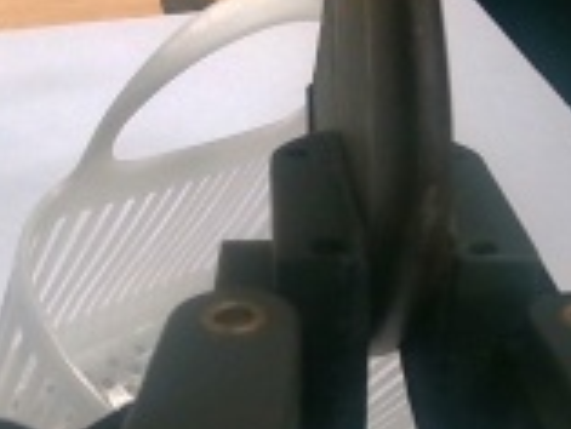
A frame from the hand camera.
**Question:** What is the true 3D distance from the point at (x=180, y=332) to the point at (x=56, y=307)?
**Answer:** Estimated: 16.8 cm.

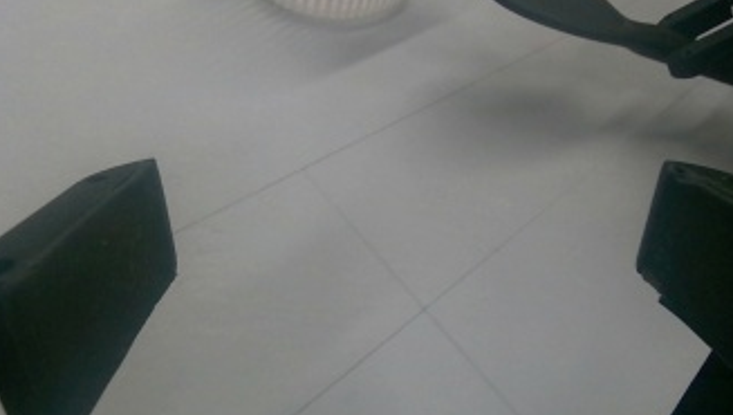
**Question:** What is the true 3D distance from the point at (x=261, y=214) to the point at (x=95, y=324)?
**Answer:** Estimated: 16.1 cm.

